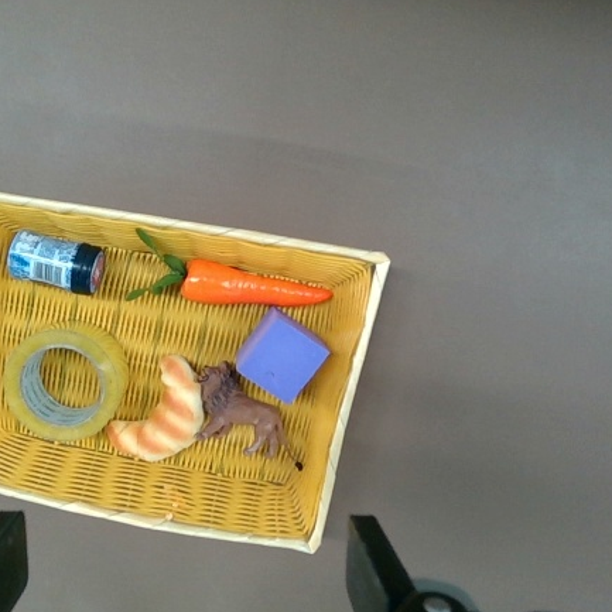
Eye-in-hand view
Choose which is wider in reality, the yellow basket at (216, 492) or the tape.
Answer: the yellow basket
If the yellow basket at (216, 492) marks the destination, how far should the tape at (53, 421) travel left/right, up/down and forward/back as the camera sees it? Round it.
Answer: 0.16 meters right / 0.08 meters down / 0.03 meters forward
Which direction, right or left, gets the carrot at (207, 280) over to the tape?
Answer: left
